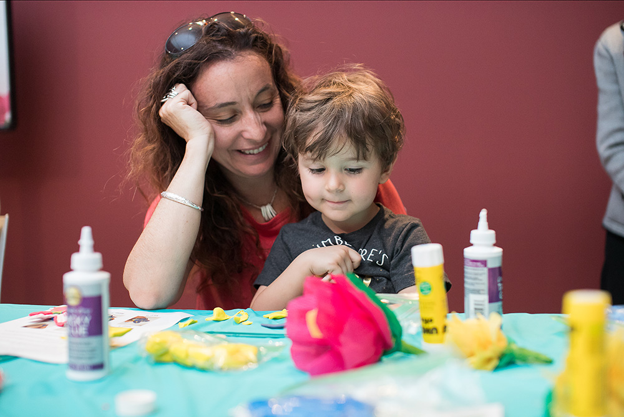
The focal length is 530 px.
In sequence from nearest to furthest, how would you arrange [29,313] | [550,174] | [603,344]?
[603,344], [29,313], [550,174]

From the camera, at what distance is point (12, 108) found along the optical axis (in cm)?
219

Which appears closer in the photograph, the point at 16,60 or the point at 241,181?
the point at 241,181

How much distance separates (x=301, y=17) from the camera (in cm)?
221

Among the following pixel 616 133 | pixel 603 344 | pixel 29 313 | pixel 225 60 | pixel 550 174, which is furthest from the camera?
pixel 550 174

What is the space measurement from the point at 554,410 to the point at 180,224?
0.89m

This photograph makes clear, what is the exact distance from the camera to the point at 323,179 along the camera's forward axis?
3.68 feet

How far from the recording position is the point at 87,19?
2.31 m

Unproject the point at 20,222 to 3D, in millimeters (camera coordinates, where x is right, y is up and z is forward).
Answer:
(-1319, -62, 2412)

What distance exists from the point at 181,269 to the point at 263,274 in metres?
0.19

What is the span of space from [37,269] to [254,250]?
1.42 meters

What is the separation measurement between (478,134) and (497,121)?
86 mm

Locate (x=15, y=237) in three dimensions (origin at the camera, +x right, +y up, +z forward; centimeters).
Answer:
(-135, -13, 242)

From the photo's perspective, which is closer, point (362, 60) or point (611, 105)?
point (611, 105)

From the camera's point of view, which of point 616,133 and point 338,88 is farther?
point 616,133

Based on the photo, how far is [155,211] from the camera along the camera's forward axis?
4.03ft

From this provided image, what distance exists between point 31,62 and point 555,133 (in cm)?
222

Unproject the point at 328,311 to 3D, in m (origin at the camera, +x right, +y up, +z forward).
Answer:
(0.02, -0.12, 0.64)

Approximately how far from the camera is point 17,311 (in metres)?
1.07

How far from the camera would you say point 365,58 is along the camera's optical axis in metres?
2.18

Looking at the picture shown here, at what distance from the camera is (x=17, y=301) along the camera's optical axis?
2.43 metres

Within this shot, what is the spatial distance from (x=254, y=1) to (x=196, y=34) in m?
0.98

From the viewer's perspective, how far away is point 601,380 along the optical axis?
47 centimetres
